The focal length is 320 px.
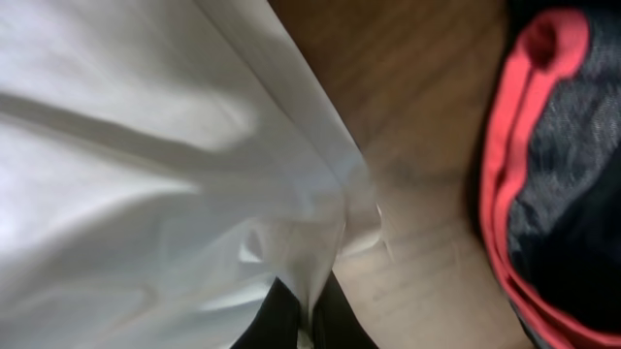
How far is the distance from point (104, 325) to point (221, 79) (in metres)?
0.152

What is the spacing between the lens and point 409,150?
15.8 centimetres

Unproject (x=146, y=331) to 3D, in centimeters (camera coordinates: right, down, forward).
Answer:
(-9.2, 9.0, 17.8)

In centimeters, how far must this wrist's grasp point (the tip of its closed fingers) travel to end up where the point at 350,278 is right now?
9.6

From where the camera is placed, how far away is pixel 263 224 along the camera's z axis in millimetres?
162

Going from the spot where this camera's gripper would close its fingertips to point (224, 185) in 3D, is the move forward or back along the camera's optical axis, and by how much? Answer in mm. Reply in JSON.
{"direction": "forward", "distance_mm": 59}

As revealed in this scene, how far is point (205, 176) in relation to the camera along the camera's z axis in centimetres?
15.2

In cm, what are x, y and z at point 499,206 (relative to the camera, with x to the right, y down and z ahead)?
(9.9, 1.8, 16.1)

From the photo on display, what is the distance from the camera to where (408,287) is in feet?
0.627

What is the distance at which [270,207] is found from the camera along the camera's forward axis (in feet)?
0.524

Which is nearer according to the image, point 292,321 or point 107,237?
point 292,321

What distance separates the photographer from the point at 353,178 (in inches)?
6.25

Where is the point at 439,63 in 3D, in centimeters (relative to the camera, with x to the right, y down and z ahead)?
(6.0, -5.0, 14.3)

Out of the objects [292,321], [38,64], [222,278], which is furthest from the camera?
[222,278]

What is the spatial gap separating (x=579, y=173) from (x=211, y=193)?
181 millimetres

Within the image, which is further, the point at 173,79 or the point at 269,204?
the point at 269,204

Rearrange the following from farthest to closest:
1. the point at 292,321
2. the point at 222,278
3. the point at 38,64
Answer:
the point at 222,278
the point at 38,64
the point at 292,321

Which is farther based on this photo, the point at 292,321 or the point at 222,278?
the point at 222,278

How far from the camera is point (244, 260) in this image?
0.168 metres

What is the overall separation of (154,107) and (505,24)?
6.31 inches

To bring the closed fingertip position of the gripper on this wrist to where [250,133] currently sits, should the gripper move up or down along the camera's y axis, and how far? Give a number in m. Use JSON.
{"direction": "up", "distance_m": 0.053}

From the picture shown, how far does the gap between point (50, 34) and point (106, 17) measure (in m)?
0.023

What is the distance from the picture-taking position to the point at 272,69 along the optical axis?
136mm

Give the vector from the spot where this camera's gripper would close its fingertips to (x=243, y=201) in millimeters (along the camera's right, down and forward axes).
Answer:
(-32, -21, 63)

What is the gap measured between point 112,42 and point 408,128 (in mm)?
133

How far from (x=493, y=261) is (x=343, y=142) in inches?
3.86

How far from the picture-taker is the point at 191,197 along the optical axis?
154 millimetres
